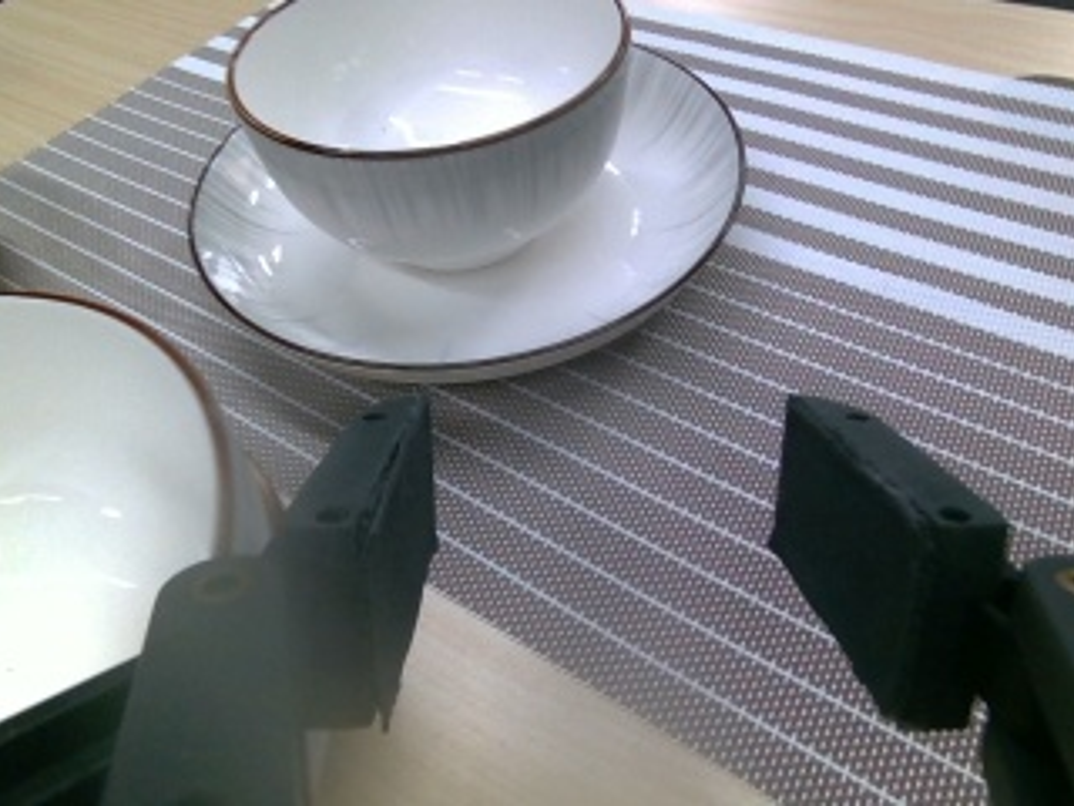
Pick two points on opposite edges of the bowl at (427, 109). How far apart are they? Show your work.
Physical size ≈ 9.5 cm
Edges: (250, 134), (612, 134)
Size in the image = 612 - 250 = 362 px
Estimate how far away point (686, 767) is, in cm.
15.5
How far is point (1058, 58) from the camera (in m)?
0.309
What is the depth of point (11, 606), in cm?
13.8
